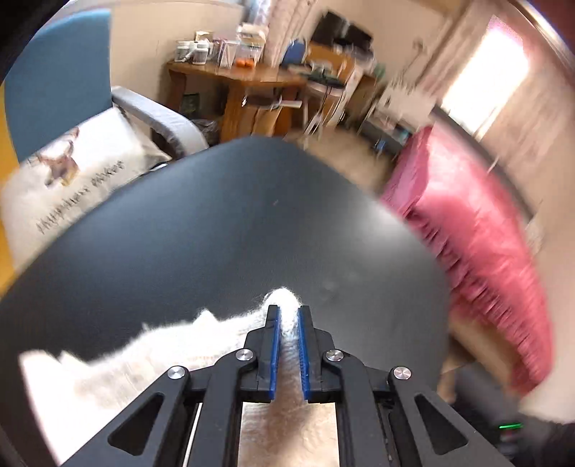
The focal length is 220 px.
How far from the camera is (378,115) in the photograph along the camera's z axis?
6.108ft

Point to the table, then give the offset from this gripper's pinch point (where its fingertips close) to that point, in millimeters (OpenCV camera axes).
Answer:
[197, 215], offset (-117, -80, 140)

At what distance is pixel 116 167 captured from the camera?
0.396 metres

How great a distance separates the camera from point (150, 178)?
281mm

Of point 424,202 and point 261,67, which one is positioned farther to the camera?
point 261,67

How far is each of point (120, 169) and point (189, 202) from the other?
0.338 meters

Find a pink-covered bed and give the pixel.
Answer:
[478,230]

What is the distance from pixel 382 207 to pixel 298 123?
1265 mm

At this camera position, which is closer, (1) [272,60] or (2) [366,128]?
(1) [272,60]

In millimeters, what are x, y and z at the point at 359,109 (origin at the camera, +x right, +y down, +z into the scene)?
(788, -1518, 1932)

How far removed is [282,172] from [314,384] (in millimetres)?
366

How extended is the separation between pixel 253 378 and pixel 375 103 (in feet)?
8.389

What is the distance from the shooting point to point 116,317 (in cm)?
16.6

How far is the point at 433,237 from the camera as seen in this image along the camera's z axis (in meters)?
0.597

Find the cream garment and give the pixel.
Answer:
(143, 352)

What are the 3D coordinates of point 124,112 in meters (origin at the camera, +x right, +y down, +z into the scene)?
(-0.477, -0.402, 0.415)

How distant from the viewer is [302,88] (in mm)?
1077

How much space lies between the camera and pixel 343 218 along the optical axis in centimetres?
35.9

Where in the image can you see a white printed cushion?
(72, 179)

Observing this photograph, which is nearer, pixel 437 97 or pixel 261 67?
pixel 261 67

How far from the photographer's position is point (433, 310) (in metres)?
0.309

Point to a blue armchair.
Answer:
[58,79]

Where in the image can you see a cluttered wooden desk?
[244,79]
